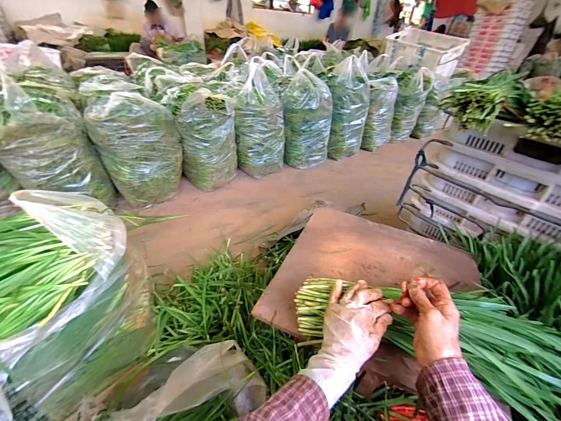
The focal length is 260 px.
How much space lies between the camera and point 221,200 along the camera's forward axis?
1.435 meters

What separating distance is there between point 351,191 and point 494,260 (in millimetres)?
832

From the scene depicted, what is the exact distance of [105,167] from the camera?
120.6 centimetres

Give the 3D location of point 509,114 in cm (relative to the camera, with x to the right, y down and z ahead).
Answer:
(56.2, -23.6, 63.2)

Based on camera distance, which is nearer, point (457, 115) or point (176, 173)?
point (457, 115)

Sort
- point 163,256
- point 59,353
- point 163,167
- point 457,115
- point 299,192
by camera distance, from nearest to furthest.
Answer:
point 59,353, point 457,115, point 163,256, point 163,167, point 299,192

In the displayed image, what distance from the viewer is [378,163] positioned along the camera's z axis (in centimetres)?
200.8

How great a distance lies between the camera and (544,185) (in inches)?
24.74

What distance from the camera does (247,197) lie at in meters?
1.493

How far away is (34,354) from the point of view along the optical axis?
40.7cm

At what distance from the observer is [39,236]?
480mm

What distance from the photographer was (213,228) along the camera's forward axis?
1.212 m

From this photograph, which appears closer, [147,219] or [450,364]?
[450,364]

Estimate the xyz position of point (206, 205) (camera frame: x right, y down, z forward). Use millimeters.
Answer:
(-396, -29, 1373)

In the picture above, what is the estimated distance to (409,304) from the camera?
379 millimetres

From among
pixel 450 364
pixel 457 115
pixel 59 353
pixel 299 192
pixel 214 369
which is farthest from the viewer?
pixel 299 192

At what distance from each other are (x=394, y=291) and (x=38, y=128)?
1.282m

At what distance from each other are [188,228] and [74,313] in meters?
0.785

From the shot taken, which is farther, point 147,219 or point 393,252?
point 147,219

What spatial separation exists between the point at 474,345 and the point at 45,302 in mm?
666

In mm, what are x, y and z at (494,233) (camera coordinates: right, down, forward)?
(559, 60, 670)

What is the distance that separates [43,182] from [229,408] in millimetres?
1085

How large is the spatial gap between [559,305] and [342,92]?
4.761 ft
